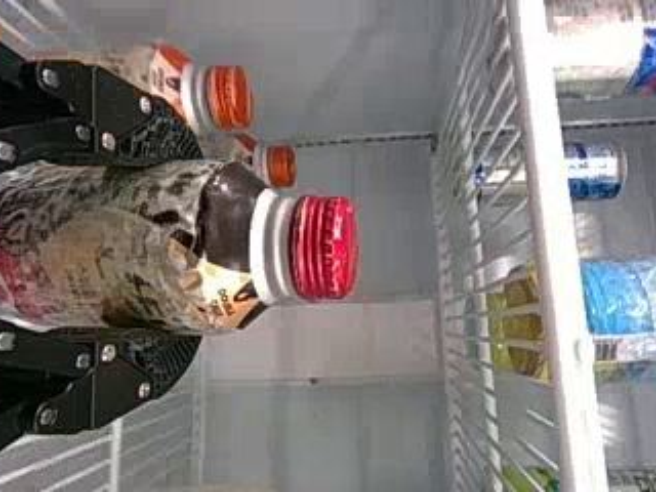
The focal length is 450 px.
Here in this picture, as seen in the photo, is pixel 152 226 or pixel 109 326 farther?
pixel 109 326

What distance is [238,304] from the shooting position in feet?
0.513

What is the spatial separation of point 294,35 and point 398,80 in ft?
0.365

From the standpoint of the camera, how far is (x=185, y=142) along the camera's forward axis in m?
0.176

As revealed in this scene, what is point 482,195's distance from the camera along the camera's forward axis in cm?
39.0

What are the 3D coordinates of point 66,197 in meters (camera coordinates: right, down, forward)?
(-0.093, -0.017, 0.162)

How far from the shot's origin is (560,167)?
6.83 inches

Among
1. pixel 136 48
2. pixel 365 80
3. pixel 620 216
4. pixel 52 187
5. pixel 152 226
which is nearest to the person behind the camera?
pixel 152 226

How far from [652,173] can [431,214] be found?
0.855ft

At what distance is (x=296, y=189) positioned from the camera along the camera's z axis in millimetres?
545

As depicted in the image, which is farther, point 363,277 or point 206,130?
point 363,277

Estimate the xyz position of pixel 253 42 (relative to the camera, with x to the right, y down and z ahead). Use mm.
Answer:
(-58, -159, 348)

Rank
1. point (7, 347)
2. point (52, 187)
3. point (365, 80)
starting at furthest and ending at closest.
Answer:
point (365, 80)
point (52, 187)
point (7, 347)

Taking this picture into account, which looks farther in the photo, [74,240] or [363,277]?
[363,277]

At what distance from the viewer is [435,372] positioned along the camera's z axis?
0.482 meters

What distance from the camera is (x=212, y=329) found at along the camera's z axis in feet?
0.521

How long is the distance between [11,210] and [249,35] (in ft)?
0.771

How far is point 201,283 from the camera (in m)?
0.147

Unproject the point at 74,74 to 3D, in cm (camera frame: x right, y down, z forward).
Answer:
(-6.9, -4.7, 12.2)

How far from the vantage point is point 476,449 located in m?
0.338

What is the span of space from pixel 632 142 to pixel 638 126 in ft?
0.066

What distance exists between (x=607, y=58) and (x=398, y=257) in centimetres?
32.2

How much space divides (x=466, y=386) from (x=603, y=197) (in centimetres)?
20.9
